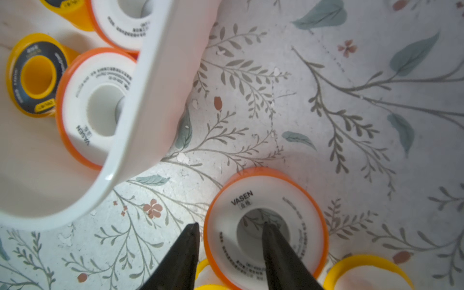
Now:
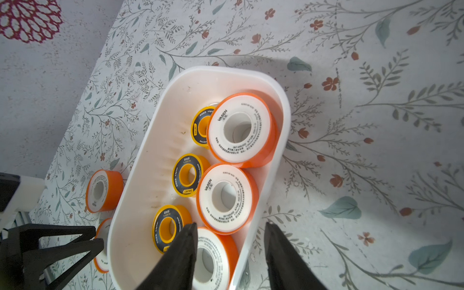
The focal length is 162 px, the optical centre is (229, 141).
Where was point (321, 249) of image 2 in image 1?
[290, 73]
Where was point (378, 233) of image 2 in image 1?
[363, 39]
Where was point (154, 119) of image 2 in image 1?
out of view
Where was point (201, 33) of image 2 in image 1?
out of view
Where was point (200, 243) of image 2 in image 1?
[101, 80]
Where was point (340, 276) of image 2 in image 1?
[309, 101]
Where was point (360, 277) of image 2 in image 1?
[333, 96]
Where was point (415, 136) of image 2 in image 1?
out of view
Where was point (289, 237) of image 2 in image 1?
[248, 66]
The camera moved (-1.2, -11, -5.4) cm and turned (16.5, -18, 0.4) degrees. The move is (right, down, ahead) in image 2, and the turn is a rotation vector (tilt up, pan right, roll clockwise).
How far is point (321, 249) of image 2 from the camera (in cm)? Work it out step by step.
In image 1: (290, 73)
Lens distortion: small, but non-square pixels can throw off triangulation
Depth: about 15.6 cm
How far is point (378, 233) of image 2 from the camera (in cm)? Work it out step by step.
In image 1: (363, 39)
Lens distortion: small, but non-square pixels can throw off triangulation
Depth: about 14.1 cm
